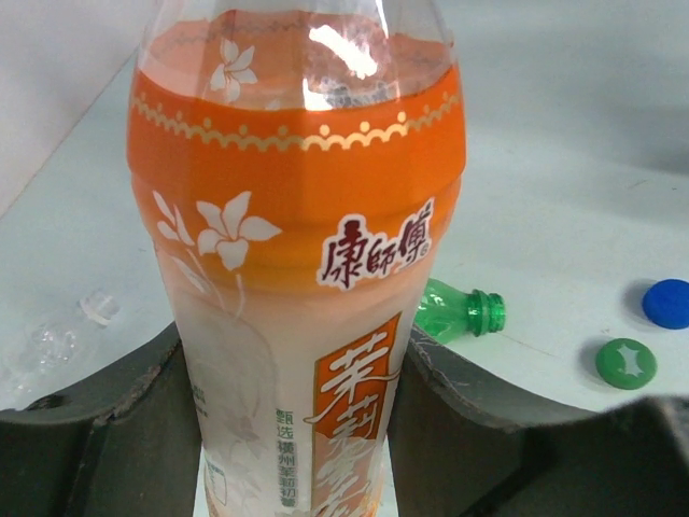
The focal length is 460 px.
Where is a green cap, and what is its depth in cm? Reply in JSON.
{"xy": [624, 360], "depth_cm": 27.7}
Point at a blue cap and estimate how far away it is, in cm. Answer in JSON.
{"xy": [673, 298], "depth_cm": 28.5}
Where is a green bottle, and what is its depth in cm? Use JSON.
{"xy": [457, 312], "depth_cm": 30.7}
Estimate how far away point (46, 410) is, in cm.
6.7
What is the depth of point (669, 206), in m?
0.323
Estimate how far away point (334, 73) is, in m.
0.062
